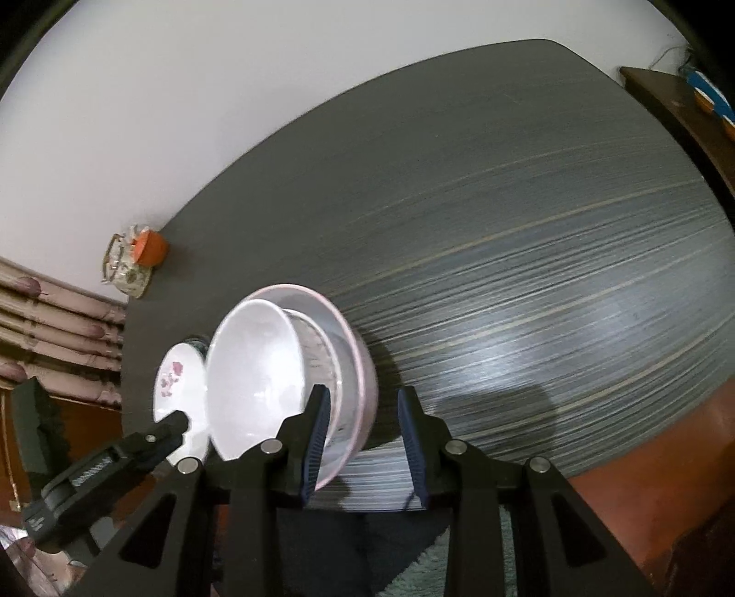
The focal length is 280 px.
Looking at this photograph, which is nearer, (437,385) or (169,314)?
(437,385)

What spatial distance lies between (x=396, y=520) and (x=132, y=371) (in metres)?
0.620

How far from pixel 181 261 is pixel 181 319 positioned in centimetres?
13.4

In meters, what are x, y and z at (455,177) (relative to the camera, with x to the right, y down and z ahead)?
(0.087, -0.135, 0.241)

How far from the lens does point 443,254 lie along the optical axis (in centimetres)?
22.7

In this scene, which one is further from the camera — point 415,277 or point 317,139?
point 317,139

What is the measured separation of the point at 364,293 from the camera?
250 mm

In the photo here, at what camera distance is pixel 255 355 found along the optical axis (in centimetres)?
18.4

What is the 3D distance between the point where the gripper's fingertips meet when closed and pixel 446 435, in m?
0.051

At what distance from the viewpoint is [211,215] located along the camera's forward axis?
0.440 metres

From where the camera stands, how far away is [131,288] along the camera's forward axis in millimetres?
490

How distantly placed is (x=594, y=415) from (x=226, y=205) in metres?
0.559

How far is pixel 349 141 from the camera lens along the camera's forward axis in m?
0.324

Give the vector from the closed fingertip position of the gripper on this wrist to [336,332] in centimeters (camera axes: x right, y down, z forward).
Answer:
(-1.7, -2.8, 3.0)

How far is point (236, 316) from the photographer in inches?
6.95

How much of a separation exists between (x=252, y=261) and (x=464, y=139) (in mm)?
294

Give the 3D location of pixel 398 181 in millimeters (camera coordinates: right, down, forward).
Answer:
(35, -142, 269)

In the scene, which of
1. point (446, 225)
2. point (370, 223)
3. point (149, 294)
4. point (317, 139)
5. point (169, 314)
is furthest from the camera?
point (149, 294)

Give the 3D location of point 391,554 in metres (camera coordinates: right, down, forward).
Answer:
(0.023, 0.204, 0.178)

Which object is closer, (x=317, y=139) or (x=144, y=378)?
(x=317, y=139)

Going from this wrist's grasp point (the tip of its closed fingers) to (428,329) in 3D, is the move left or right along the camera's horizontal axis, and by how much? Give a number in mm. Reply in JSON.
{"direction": "right", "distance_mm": 48}

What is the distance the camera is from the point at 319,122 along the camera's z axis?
374mm

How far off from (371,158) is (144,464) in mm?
371

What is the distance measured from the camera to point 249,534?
4.4 cm

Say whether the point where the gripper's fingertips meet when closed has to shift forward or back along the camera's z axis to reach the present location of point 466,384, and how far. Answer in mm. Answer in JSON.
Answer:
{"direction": "forward", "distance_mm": 62}

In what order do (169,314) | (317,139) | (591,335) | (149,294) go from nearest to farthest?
(591,335), (317,139), (169,314), (149,294)

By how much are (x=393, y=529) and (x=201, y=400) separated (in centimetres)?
27.2
